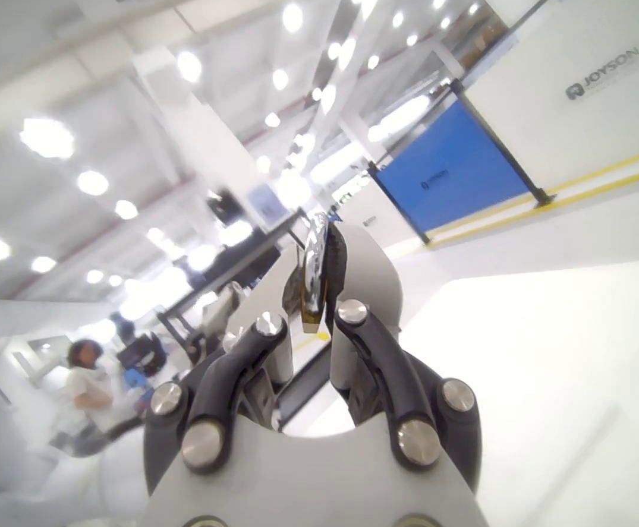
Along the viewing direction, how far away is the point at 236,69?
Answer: The camera is 4.30 metres from the point at 236,69.
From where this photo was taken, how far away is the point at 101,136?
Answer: It's roughly 3.82 metres from the lens.
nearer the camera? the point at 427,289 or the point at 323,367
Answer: the point at 323,367
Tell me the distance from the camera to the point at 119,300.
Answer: The camera is 6.63 metres from the point at 119,300.
